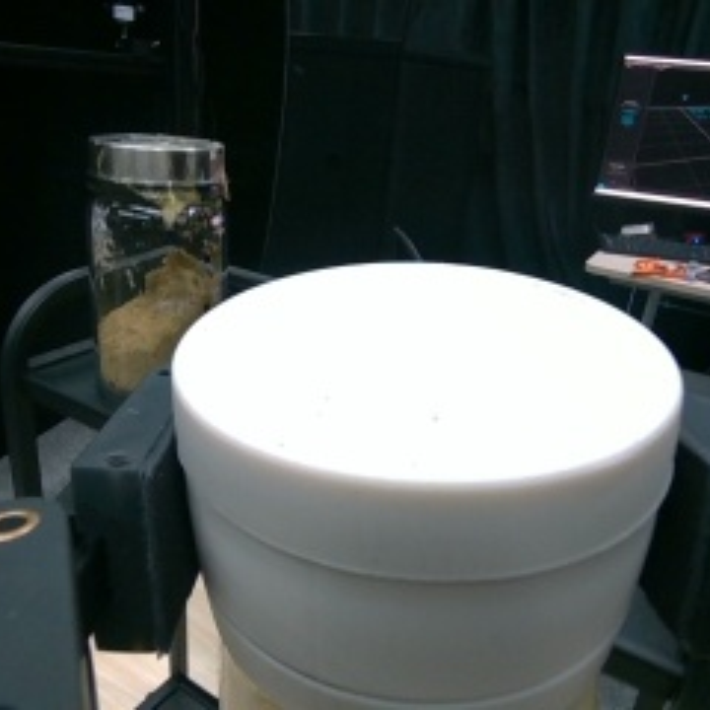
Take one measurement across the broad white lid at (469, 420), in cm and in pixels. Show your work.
True size ≈ 5.2 cm
Edge pixels: (176, 420), (675, 420)
Size in pixels = 675 - 176 = 499 px
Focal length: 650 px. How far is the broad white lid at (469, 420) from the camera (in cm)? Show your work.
Depth = focal length * true size / size in pixels = 650 * 5.2 / 499 = 6.8 cm
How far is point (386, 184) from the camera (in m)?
1.626
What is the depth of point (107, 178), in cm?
23.9
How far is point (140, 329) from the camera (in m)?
0.258
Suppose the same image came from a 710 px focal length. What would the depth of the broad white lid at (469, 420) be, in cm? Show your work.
Depth = focal length * true size / size in pixels = 710 * 5.2 / 499 = 7.4 cm
